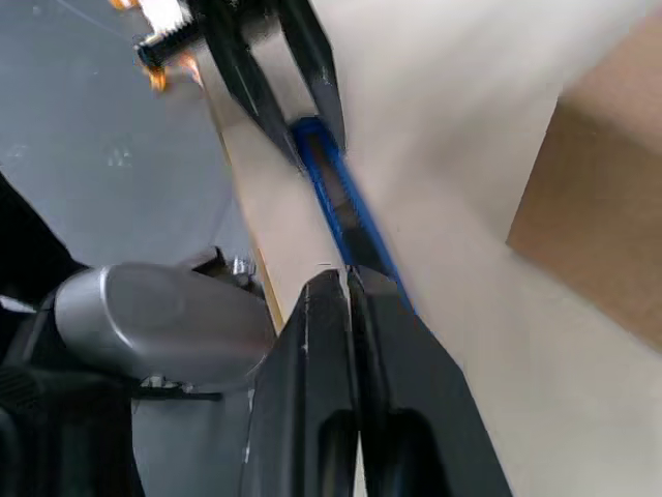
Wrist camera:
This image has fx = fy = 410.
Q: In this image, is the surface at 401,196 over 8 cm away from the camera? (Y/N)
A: Y
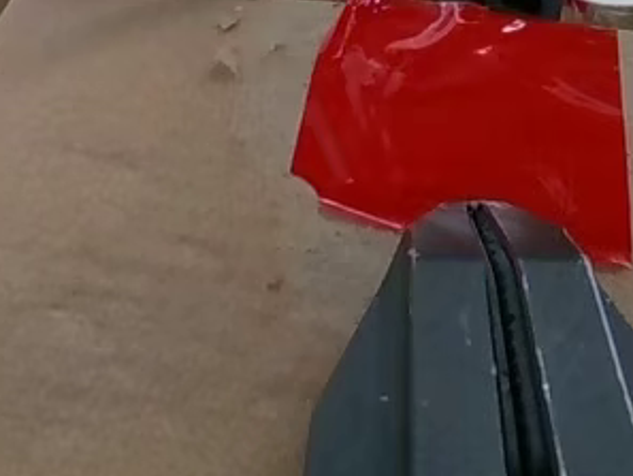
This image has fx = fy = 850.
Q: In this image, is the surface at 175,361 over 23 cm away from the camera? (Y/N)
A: N
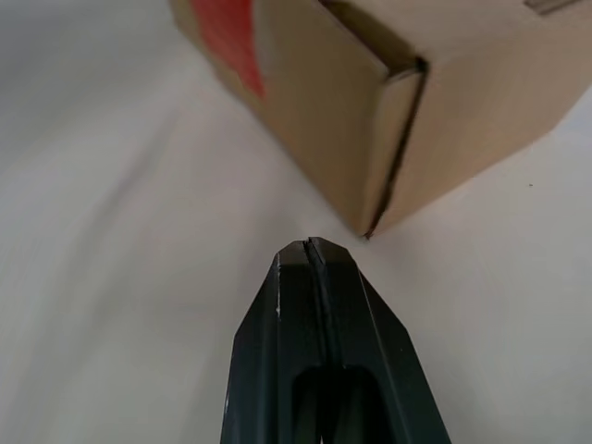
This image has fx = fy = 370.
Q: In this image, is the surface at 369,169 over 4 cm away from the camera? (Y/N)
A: Y
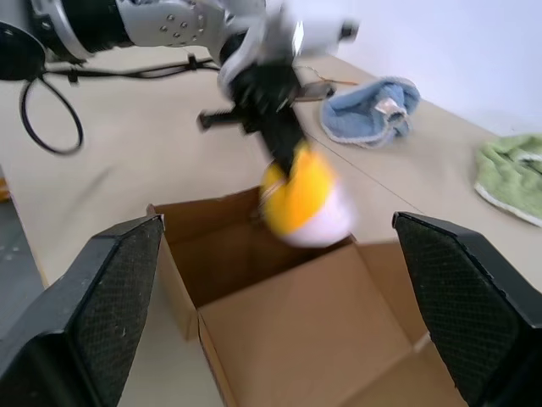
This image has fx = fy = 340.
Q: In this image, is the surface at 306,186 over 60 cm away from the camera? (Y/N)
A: N
